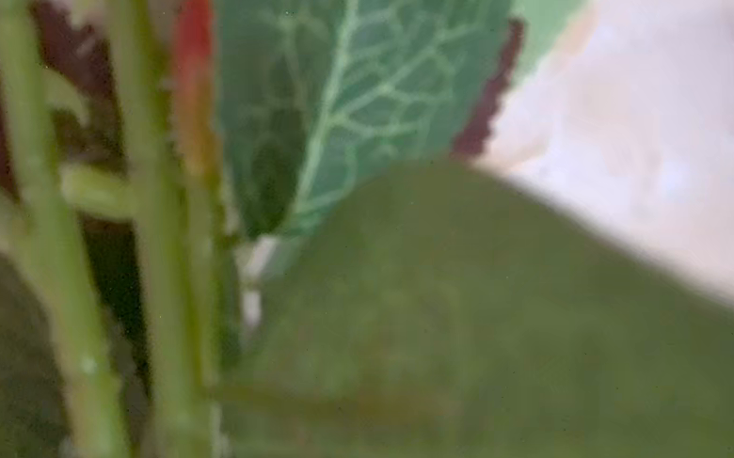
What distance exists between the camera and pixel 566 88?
115 mm

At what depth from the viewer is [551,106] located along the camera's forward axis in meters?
0.115

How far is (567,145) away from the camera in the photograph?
11.6 cm

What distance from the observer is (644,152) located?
12.0 cm

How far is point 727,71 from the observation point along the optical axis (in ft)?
0.405

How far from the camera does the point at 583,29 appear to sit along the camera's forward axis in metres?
0.116

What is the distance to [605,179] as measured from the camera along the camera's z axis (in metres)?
0.118

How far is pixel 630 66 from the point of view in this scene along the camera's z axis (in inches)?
4.66

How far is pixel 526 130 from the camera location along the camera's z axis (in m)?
0.114
